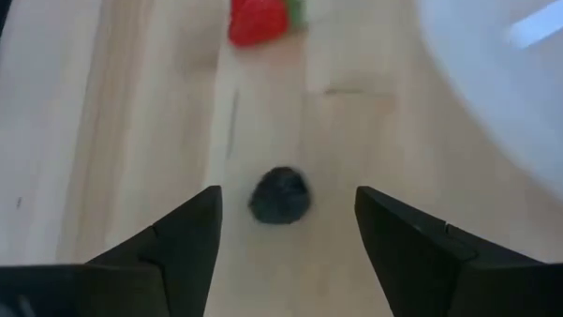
Which way and how far, horizontally and vertically, to line the fingers up with the strawberry seen at (266, 8)?

You'd go 1.2 centimeters to the left and 6.6 centimeters up.

how far do I still have to push forward to be even with the strawberry seen at (266, 8)

Still 5.8 centimeters.

